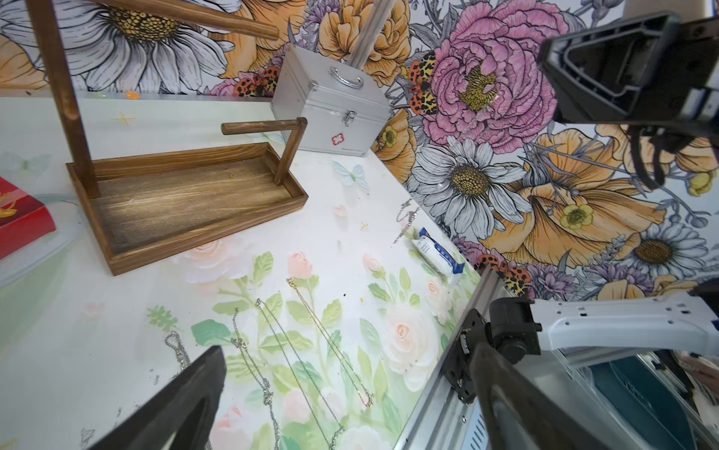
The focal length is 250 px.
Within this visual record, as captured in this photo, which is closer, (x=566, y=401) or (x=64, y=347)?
(x=64, y=347)

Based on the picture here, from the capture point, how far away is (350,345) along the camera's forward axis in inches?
15.89

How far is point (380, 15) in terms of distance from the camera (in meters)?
0.748

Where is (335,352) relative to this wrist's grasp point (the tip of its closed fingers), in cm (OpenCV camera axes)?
(-2.5, 14.3, 29.1)

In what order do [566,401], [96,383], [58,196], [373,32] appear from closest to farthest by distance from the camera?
[96,383] < [58,196] < [566,401] < [373,32]

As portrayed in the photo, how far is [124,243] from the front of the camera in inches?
13.05

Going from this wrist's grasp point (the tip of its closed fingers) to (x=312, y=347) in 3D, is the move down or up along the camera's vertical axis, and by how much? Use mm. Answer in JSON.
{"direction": "down", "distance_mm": 129}

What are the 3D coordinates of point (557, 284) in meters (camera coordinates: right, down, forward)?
(0.545, 0.164, 0.665)

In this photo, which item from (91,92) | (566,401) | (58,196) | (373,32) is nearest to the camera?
(58,196)

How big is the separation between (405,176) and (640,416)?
82.1 cm

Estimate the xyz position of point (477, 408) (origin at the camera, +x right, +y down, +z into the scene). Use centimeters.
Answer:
(22.4, 31.8, 44.9)

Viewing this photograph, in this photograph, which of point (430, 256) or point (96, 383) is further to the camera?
point (430, 256)

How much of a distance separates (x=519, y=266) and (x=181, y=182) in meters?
0.833

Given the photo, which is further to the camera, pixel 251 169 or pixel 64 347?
pixel 251 169

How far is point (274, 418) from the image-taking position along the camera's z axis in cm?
30.4

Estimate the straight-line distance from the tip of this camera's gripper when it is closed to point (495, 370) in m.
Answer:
0.049

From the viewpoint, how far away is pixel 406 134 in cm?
81.5

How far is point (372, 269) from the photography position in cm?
52.3

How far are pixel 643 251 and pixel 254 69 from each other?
984 millimetres

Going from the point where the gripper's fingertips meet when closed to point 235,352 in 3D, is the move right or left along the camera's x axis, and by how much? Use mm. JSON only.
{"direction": "left", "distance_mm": 149}

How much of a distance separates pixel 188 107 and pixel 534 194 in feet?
2.750

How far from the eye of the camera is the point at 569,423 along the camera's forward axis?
0.198 ft

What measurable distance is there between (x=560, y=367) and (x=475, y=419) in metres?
0.385

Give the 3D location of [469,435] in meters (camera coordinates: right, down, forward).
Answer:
(0.193, 0.334, 0.412)

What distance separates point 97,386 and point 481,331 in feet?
1.820

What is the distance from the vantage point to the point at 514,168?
25.82 inches

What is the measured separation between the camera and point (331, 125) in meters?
0.615
